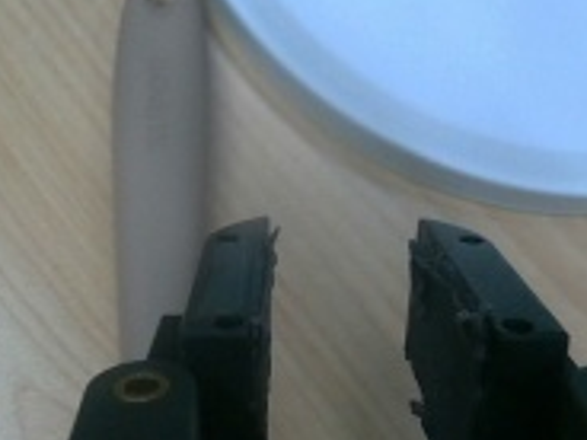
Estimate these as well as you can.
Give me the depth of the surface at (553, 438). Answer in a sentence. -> It's about 7.5 cm away.
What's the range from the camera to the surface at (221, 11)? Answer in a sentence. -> That's 19.0 cm.
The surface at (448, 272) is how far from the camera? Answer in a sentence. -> Its depth is about 9.0 cm.
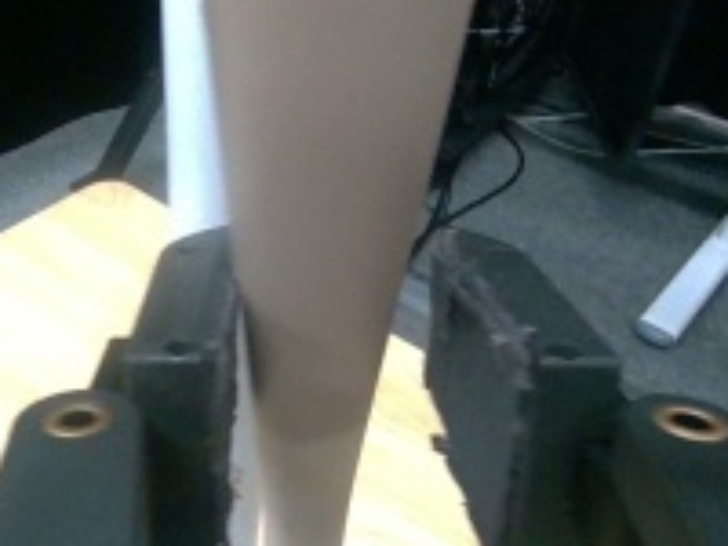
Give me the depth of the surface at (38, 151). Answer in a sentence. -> It's about 163.4 cm away.
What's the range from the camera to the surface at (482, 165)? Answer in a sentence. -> That's 188.0 cm.
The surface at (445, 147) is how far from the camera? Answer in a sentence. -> Its depth is about 185.3 cm.
